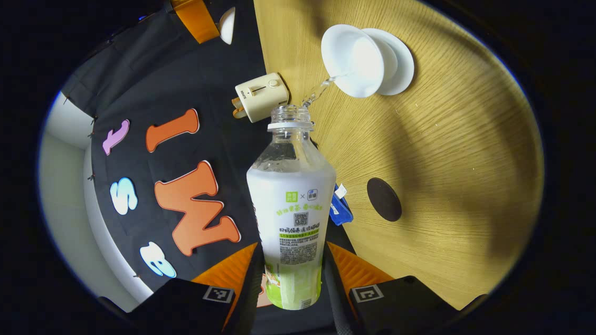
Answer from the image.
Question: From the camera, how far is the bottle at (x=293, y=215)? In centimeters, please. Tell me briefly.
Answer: The bottle at (x=293, y=215) sits 8.9 cm from the camera.

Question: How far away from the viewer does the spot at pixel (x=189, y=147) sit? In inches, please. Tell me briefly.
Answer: Looking through the camera, the spot at pixel (x=189, y=147) is about 22.6 in away.

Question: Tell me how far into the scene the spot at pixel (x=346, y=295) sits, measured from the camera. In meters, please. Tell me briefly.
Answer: From the viewpoint of this photo, the spot at pixel (x=346, y=295) is 0.060 m away.

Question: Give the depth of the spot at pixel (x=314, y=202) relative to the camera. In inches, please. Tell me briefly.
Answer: The range from the camera to the spot at pixel (x=314, y=202) is 3.6 in.

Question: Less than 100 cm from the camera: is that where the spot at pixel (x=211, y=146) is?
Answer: yes

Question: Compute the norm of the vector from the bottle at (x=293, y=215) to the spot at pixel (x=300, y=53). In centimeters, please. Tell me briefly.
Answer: The distance from the bottle at (x=293, y=215) to the spot at pixel (x=300, y=53) is 35.2 cm.

